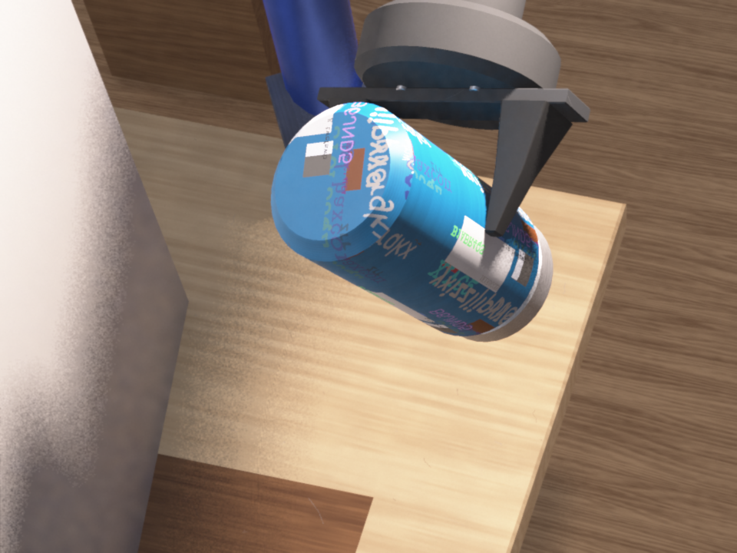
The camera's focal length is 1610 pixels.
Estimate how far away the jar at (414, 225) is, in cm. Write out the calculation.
Actual size ≈ 5.9 cm
Opposite edges: (367, 291), (460, 164)
Apparent size = √((460 − 367)² + (291 − 164)²) = 157 px
Distance = focal length × actual size ÷ apparent size = 1610 × 5.9 ÷ 157 = 60.5 cm
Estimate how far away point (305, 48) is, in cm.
94.8
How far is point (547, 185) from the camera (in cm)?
229.6
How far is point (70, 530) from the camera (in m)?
0.862
